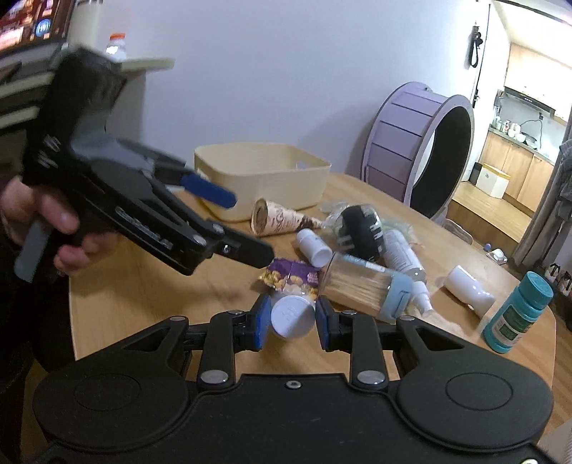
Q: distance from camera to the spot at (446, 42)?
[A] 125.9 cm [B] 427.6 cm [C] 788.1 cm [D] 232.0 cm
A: [A]
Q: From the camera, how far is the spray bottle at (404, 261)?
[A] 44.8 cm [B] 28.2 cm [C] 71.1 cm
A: [B]
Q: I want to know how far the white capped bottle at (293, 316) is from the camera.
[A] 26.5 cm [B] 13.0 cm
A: [B]
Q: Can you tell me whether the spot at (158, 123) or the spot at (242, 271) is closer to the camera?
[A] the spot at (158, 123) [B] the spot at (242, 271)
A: [B]
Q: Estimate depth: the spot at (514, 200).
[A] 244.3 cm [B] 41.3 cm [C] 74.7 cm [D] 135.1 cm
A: [A]
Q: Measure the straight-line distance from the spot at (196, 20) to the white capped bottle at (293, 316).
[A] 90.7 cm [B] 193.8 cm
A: [A]
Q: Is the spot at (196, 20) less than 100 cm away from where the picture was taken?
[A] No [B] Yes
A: [B]
